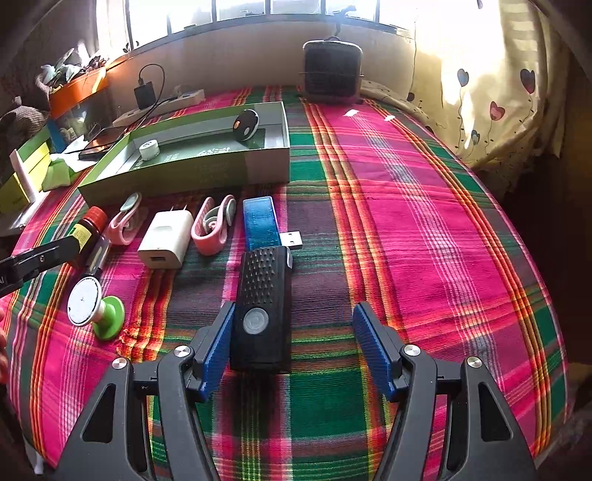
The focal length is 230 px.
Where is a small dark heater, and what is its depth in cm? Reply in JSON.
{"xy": [332, 70], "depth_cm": 31.8}
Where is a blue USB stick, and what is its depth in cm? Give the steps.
Pixel: (261, 222)
Edge pixels: (243, 226), (276, 220)
Span in pixels = sqrt((276 - 243)^2 + (226 - 220)^2) = 34 px
True span: about 2.2 cm
Distance from the camera = focal length * true span / span in pixels = 230 * 2.2 / 34 = 14.9 cm
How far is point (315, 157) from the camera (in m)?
0.23
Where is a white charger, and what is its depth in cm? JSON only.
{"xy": [166, 238], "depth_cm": 13.4}
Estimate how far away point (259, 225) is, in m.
0.15
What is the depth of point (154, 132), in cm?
26.2
